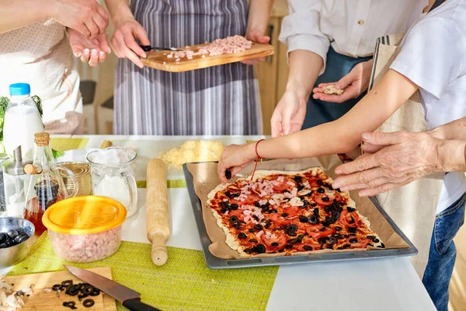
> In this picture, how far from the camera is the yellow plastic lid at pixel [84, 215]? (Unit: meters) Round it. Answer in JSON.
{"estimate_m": 1.4}
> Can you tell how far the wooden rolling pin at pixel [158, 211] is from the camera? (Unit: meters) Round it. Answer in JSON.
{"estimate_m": 1.5}
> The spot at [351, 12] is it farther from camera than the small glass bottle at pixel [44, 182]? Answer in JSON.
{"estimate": true}
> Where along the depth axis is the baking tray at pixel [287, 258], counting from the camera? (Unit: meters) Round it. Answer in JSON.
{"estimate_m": 1.4}
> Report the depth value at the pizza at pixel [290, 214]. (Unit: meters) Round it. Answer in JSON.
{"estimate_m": 1.6}
